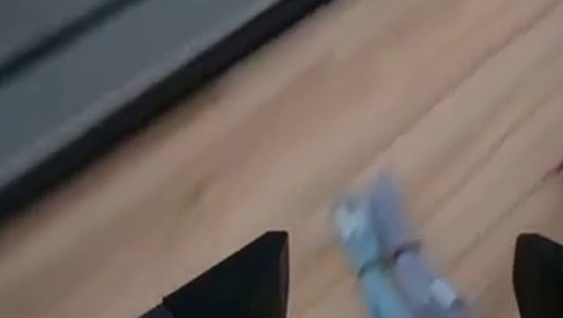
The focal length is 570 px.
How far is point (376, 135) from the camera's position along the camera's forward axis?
1.355ft

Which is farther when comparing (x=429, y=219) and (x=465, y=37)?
(x=465, y=37)

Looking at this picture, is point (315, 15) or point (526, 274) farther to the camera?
point (315, 15)

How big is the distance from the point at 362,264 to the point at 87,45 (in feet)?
4.896

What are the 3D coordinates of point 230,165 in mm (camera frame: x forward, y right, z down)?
(414, -35, 4)

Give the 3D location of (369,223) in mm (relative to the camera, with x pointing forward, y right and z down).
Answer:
(364, 57, 41)

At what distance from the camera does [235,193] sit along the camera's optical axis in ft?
1.319

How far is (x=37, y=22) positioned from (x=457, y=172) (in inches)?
63.88

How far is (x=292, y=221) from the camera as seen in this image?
1.269 feet

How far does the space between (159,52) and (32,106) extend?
35.3cm

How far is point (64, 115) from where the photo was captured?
5.088 ft

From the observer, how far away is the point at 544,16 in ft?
1.482

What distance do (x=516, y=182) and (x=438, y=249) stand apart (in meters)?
0.076

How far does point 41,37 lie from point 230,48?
56.08 inches

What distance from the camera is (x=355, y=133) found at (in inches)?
16.37

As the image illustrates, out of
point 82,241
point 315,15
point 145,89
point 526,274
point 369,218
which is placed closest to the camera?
point 526,274

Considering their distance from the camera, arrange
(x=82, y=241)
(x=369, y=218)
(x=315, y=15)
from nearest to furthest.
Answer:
(x=369, y=218)
(x=82, y=241)
(x=315, y=15)

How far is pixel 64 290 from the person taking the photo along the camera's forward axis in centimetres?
38.3

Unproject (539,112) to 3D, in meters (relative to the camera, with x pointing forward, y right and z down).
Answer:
(0.406, 0.193, -0.035)

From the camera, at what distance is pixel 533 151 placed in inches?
15.38

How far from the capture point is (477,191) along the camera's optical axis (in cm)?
38.0

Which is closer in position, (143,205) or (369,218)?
(369,218)

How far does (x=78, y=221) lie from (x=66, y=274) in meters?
0.037
